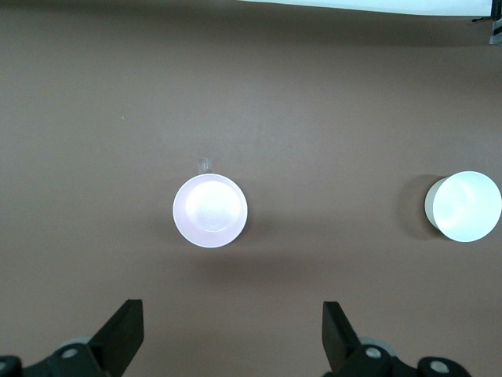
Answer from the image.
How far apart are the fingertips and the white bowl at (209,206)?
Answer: 373 mm
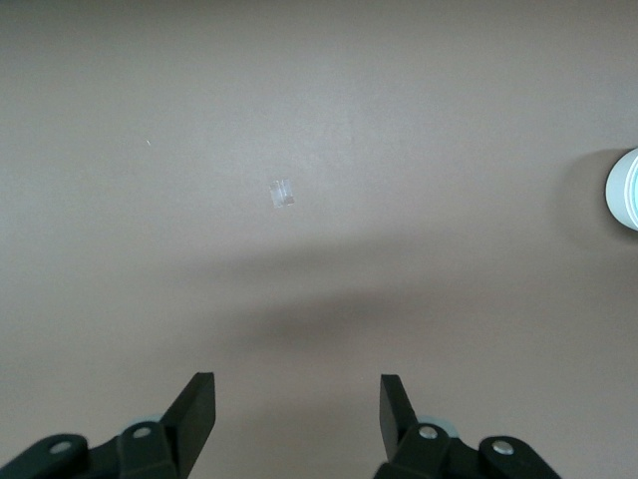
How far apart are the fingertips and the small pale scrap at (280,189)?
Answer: 312 mm
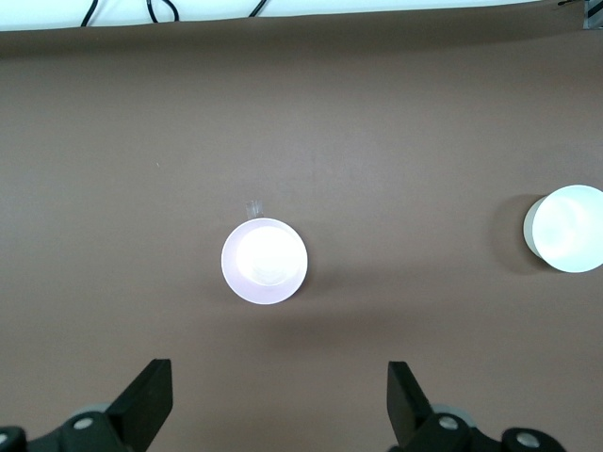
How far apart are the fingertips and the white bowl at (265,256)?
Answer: 384 mm
